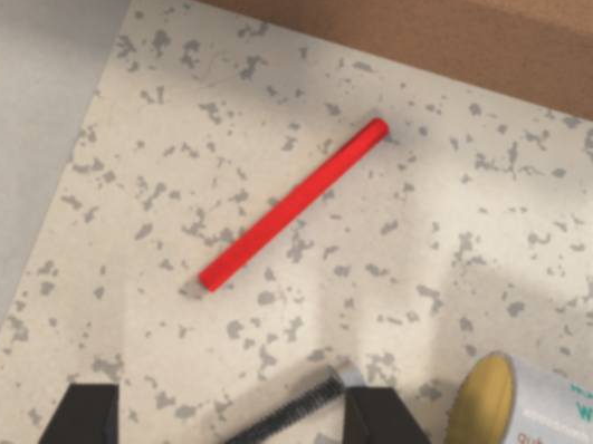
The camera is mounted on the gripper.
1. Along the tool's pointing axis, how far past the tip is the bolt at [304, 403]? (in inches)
0.7in.
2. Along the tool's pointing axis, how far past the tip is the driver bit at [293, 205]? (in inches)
1.7in.
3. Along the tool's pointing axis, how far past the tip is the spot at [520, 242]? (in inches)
1.8in.
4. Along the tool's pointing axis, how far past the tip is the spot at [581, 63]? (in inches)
1.6in.
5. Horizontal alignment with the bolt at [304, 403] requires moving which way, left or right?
Right.
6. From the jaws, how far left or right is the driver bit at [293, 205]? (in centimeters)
Right 1.9cm.
